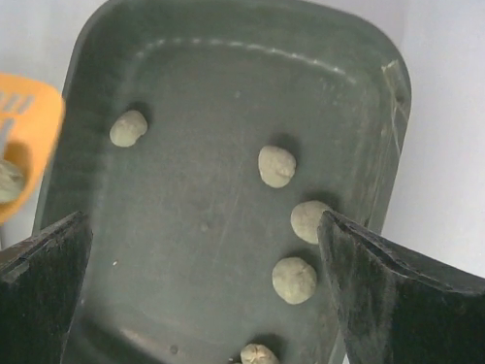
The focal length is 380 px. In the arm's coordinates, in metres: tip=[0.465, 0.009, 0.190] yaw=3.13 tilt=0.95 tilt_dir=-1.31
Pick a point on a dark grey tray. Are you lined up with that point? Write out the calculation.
Dark grey tray: at (230, 73)
Going straight down, the gripper lands at: (277, 196)
Offset right in the image ≈ -0.040 m
Offset up in the image ≈ 0.105 m
Image right, in the arm's axes = (cos(yaw), sin(yaw)) = (cos(3.13), sin(3.13)) = (-1.000, 0.012)
Image up, in the arm's axes = (-sin(yaw), cos(yaw)) = (-0.012, -1.000)
Move = offset right × image right + offset up × image up = -0.040 × (-1.000, 0.012) + 0.105 × (-0.012, -1.000) = (0.039, -0.105) m
Target = tip + move = (0.465, 0.009) + (0.039, -0.105) = (0.504, -0.096) m
Length of the move = √(0.039² + (-0.105)²) = 0.112 m
Lined up (within 0.02 m)? 0.112 ≥ 0.02, so no
